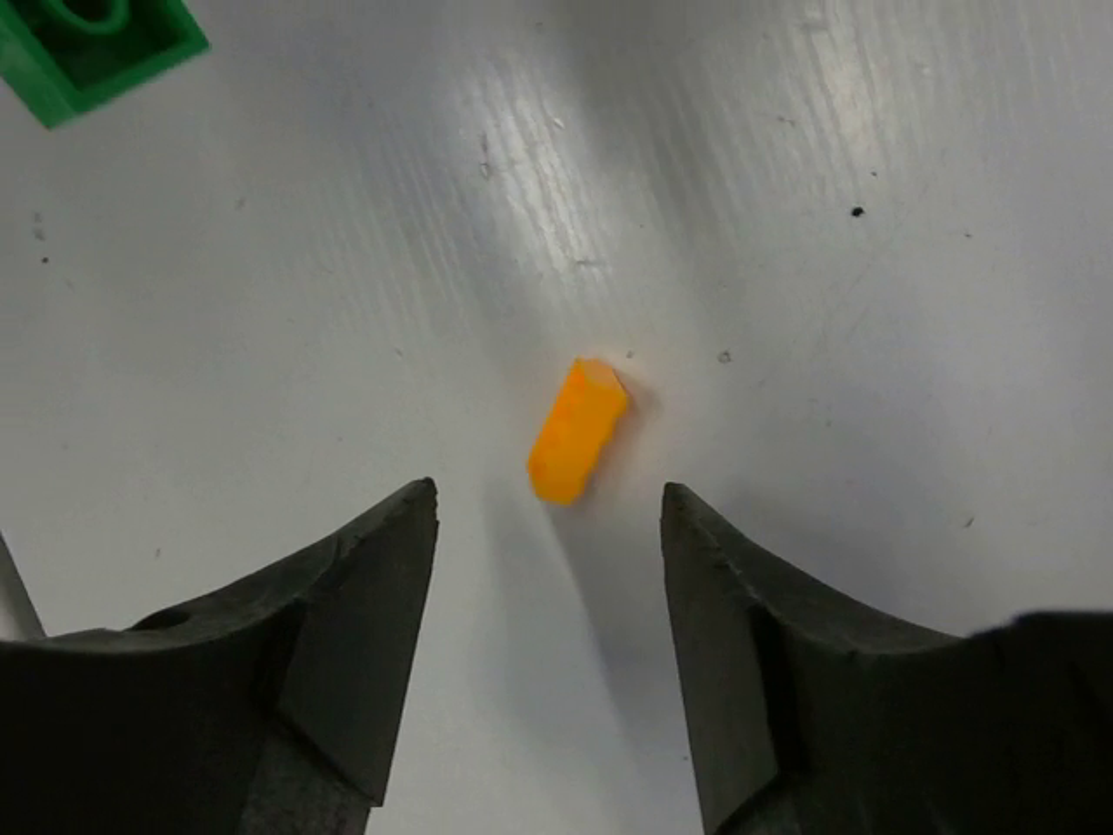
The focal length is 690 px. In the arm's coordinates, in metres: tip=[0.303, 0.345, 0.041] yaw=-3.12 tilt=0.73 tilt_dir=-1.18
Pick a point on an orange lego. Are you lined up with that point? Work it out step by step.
Orange lego: pixel (593, 399)
Where the gripper would land, going straight down: (556, 489)
Error right in the image ≈ 0.005 m
Error up in the image ≈ 0.019 m
Image right, in the arm's axes = (cos(yaw), sin(yaw)) = (cos(-3.12), sin(-3.12)) = (-1.000, -0.022)
Image up, in the arm's axes = (-sin(yaw), cos(yaw)) = (0.022, -1.000)
Move = error right × image right + error up × image up = 0.005 × (-1.000, -0.022) + 0.019 × (0.022, -1.000) = (-0.005, -0.019) m
Goal = tip + move = (0.303, 0.345) + (-0.005, -0.019) = (0.298, 0.326) m
Distance to move = √((-0.005)² + (-0.019)²) = 0.01965 m
Lined up (within 0.02 m)? 0.01965 < 0.02, so yes
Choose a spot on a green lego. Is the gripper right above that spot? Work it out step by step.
Green lego: pixel (72, 53)
Where the gripper would land, going straight down: (556, 489)
Error right in the image ≈ -0.013 m
Error up in the image ≈ 0.068 m
Image right, in the arm's axes = (cos(yaw), sin(yaw)) = (cos(-3.12), sin(-3.12)) = (-1.000, -0.022)
Image up, in the arm's axes = (-sin(yaw), cos(yaw)) = (0.022, -1.000)
Move = error right × image right + error up × image up = -0.013 × (-1.000, -0.022) + 0.068 × (0.022, -1.000) = (0.014, -0.068) m
Goal = tip + move = (0.303, 0.345) + (0.014, -0.068) = (0.317, 0.277) m
Distance to move = √(0.014² + (-0.068)²) = 0.069 m
Lined up (within 0.02 m)? 0.069 ≥ 0.02, so no
